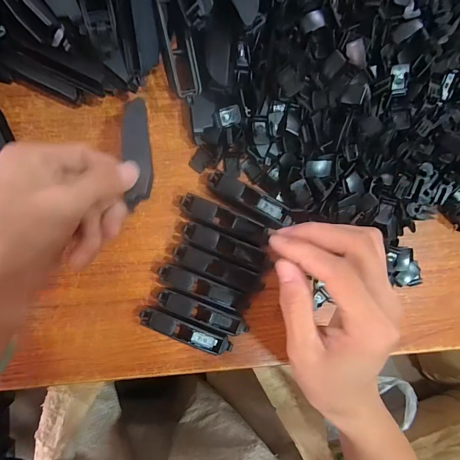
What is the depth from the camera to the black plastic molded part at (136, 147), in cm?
22.3
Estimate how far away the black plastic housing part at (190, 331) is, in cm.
26.5
